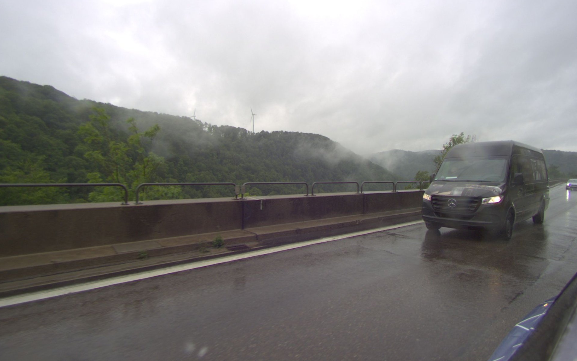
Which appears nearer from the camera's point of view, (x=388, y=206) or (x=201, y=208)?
(x=201, y=208)

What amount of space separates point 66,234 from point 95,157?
19.1 ft

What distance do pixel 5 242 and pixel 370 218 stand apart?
8.77 m

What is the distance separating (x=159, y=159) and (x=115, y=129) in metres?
1.81

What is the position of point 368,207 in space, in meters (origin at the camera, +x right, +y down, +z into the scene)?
(2.86, 0.92, 10.77)

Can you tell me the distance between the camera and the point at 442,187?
8054 millimetres

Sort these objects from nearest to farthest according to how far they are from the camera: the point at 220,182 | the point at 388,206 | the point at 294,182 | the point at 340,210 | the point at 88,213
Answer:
1. the point at 88,213
2. the point at 220,182
3. the point at 294,182
4. the point at 340,210
5. the point at 388,206

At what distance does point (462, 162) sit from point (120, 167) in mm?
11722

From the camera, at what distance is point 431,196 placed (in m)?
8.16

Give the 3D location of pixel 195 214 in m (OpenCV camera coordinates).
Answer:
(-2.06, 0.72, 6.62)

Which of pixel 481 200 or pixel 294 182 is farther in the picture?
pixel 294 182

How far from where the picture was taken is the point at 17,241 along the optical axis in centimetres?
471

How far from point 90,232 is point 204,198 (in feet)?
8.02

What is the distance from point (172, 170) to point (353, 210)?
6556mm

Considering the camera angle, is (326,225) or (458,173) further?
(458,173)

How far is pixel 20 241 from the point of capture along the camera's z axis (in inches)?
187

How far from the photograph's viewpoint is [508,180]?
25.0 feet

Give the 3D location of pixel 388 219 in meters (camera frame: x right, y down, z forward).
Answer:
(3.50, 1.29, 10.50)

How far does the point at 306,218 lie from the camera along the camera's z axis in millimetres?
8826

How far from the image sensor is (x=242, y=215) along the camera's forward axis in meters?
7.38

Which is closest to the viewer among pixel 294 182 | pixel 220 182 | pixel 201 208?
pixel 201 208

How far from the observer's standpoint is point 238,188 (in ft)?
24.5

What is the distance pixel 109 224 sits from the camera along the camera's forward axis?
18.3ft
